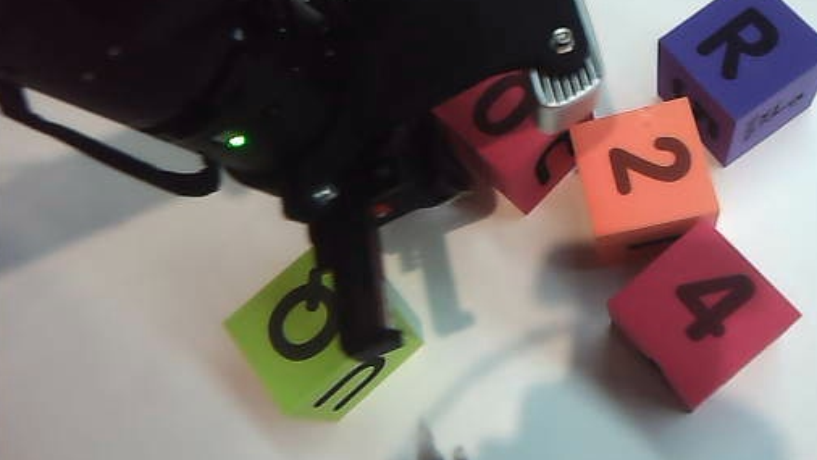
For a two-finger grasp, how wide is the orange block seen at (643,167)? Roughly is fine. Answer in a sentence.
Side to side, the width of the orange block seen at (643,167) is about 2 inches.
